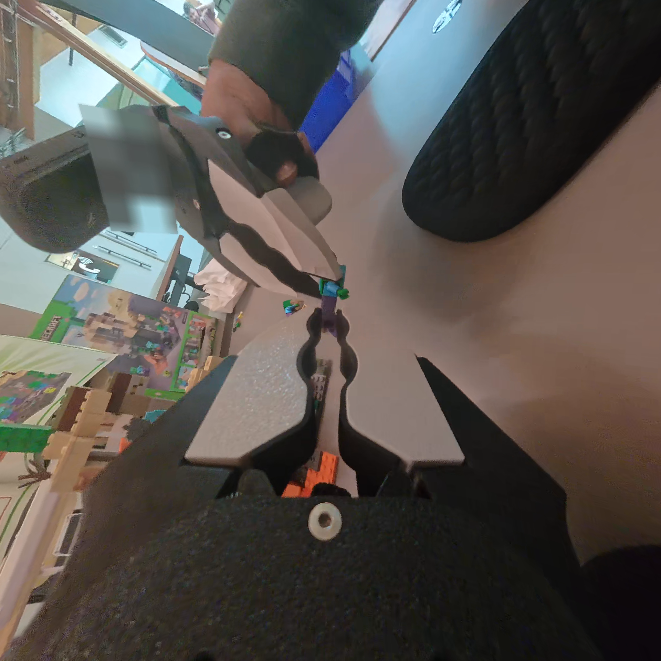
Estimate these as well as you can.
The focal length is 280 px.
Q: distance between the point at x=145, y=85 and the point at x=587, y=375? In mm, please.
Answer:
6085 mm
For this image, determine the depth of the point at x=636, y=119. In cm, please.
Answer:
14.3 cm
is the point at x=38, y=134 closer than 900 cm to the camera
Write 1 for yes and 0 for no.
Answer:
1
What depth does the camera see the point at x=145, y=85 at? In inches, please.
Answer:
161.1 in
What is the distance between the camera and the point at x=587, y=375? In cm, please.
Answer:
12.6 cm
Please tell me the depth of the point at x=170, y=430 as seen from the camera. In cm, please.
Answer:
6.8 cm
